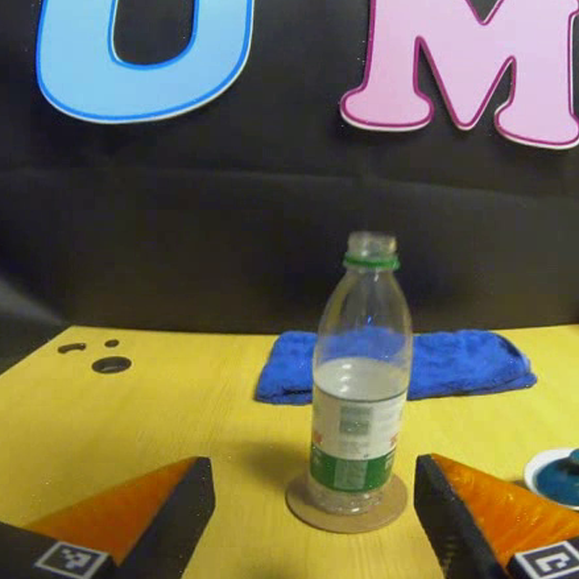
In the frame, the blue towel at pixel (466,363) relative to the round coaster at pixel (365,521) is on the right.
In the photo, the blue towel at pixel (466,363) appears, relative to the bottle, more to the right.
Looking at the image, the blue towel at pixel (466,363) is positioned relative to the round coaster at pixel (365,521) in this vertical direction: up.
